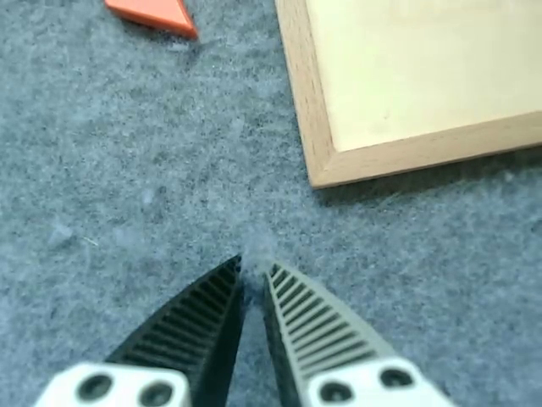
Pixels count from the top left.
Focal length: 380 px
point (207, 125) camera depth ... 13.8 cm.
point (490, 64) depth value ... 12.6 cm.
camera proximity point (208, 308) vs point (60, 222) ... Point (208, 308).
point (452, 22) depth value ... 12.6 cm.
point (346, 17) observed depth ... 13.2 cm.
